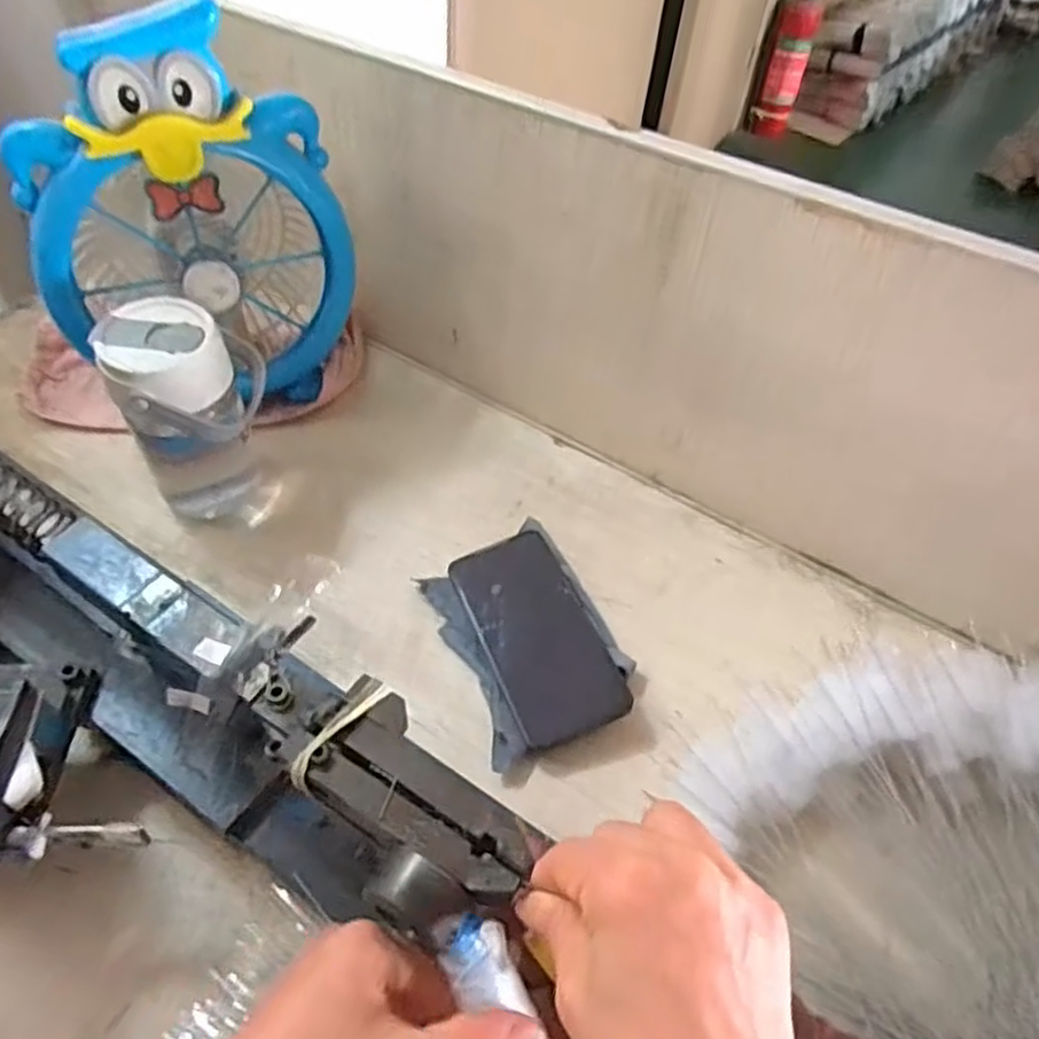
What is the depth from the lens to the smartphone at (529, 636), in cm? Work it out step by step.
Edges: (504, 539), (592, 732)
Physical size across the line of sight: about 15.0 cm
Size in pixels = sqrt((592 - 504)^2 + (732 - 539)^2) = 212 px
Focal length: about 770 px
Depth = focal length * physical size / size in pixels = 770 * 15.0 / 212 = 54.5 cm
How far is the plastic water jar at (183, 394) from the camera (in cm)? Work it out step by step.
Edges: (145, 298), (261, 520)
Physical size across the line of sight: about 18.6 cm
Size in pixels = sqrt((261 - 145)^2 + (520 - 298)^2) = 250 px
Depth = focal length * physical size / size in pixels = 770 * 18.6 / 250 = 57.3 cm
